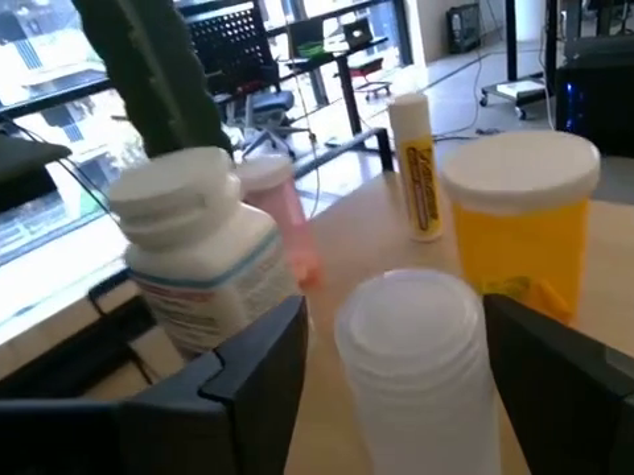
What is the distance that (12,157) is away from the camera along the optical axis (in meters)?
0.72

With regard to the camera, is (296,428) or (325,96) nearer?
(296,428)

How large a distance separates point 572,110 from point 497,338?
2.71 meters

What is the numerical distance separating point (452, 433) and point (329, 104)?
4.00 metres

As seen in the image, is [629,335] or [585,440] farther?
[629,335]

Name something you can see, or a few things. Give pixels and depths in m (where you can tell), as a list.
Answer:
- broad white bottle (201,251): 0.130 m
- pink bottle (280,213)
- slim yellow tube (415,164): 0.192 m
- orange jar (521,224): 0.113 m

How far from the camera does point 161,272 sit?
13.2cm

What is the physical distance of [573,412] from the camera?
6.6 cm

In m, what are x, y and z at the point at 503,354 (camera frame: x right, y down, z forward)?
(0.041, 0.025, 0.089)

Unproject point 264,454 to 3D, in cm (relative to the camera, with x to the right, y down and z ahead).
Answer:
(-0.9, 3.7, 7.3)

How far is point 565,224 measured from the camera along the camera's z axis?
0.11m

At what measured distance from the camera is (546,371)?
0.07m

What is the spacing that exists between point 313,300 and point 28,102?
335.2 centimetres

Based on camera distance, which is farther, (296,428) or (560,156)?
(296,428)

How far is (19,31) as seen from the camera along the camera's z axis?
2.88m

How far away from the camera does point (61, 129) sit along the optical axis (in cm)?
301.6

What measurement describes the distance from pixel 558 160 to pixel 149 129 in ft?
1.01

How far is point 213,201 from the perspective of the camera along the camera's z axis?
0.13 m
